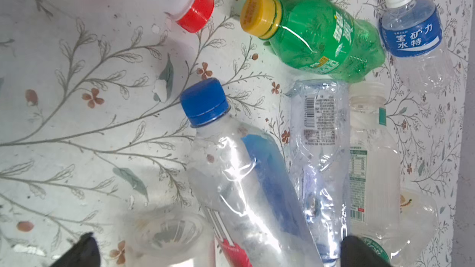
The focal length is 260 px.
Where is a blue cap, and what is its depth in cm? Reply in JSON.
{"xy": [204, 104], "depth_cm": 16.4}
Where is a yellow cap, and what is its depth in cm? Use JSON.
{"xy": [260, 17], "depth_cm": 19.3}
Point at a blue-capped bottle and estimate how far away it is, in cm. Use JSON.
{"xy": [410, 28], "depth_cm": 33.0}
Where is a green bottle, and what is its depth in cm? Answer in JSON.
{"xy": [319, 39], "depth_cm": 21.2}
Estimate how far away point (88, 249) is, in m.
0.085
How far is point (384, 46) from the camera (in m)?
0.364
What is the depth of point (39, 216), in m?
0.153
